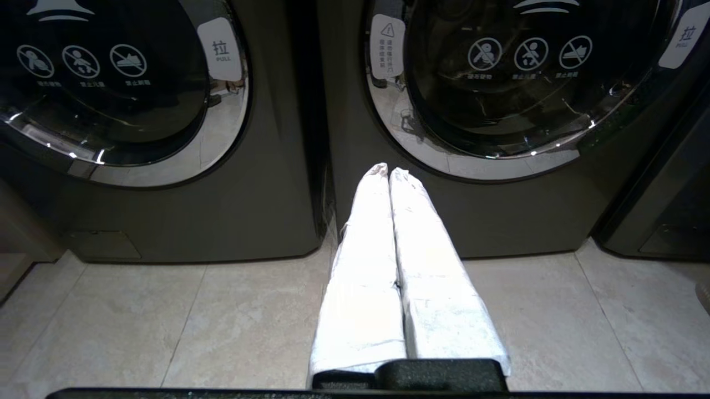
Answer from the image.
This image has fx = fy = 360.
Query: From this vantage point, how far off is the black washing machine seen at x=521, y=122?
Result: approx. 67.0cm
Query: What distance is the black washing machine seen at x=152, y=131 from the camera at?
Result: approx. 68.0cm
